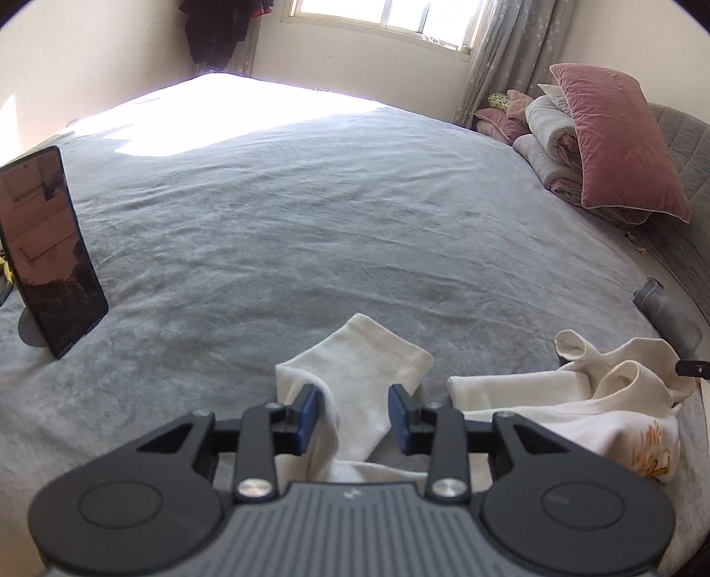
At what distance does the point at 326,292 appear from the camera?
1.044 ft

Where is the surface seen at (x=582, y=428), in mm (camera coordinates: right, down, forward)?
(167, 84, 188)

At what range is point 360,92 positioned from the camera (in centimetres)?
210.8

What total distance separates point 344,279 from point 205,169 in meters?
0.33

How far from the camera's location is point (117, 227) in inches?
12.67

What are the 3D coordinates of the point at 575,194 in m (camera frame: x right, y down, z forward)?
(0.759, -0.404, 0.889)

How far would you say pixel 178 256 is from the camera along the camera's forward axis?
307 mm

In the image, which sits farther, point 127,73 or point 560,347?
point 127,73

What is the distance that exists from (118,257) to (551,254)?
2.225 ft

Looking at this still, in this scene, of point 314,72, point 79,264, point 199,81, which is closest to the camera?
point 79,264

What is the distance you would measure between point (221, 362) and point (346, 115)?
0.98 metres

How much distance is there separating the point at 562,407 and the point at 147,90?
233.8cm

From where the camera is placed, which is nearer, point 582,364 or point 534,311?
point 582,364

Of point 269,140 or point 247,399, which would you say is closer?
point 247,399

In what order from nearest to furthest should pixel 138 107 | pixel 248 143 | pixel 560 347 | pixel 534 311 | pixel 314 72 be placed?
pixel 560 347, pixel 534 311, pixel 248 143, pixel 138 107, pixel 314 72

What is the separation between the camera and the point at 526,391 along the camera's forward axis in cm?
25.8

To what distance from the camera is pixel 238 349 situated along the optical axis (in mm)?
249

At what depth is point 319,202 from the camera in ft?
1.48

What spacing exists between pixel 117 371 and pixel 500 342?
358mm

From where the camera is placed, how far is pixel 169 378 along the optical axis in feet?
0.71

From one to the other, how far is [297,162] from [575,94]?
1023 mm

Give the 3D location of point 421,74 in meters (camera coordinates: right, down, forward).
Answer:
(0.514, -1.768, 1.962)

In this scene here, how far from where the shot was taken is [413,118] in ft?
3.97
